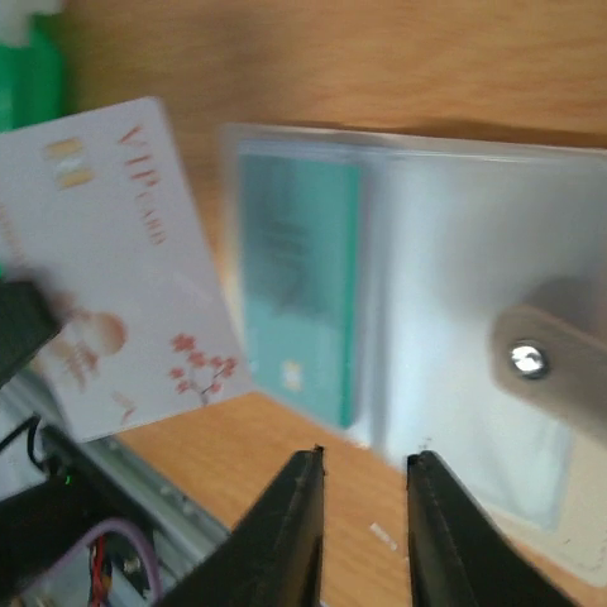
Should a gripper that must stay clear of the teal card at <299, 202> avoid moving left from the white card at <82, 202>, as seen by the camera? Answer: no
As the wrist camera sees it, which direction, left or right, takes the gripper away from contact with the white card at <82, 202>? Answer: right
